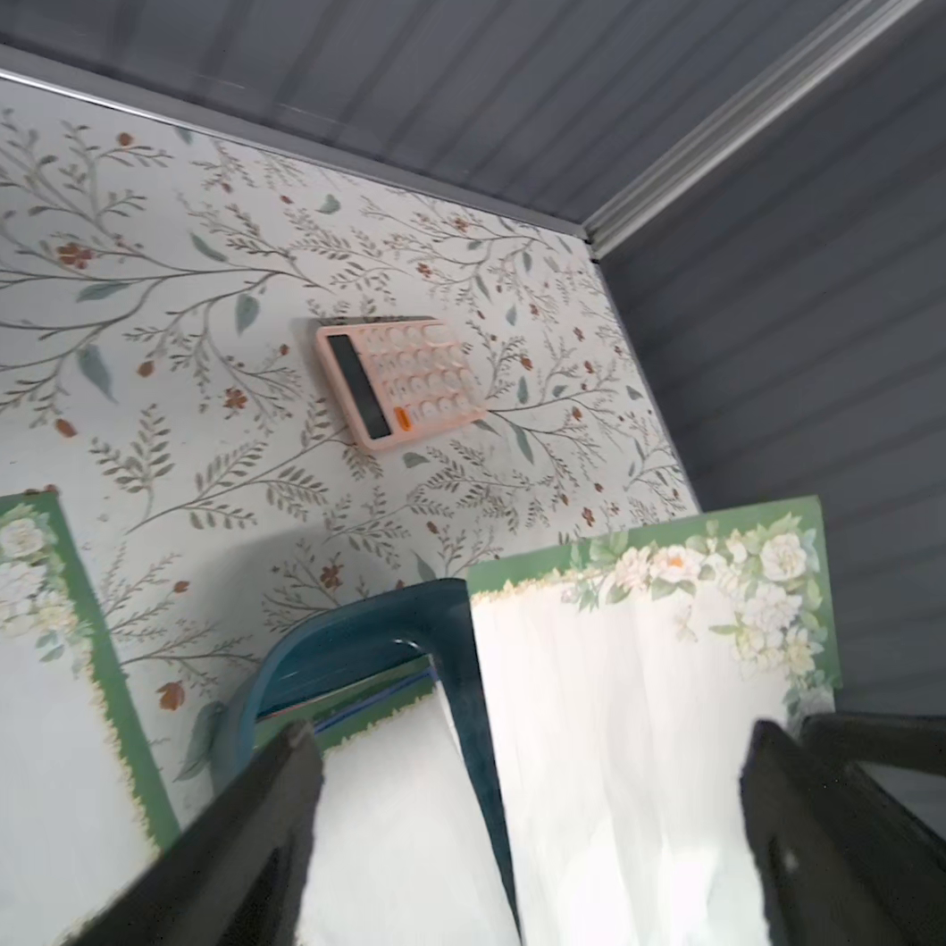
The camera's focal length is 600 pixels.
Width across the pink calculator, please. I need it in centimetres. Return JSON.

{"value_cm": 8.7}

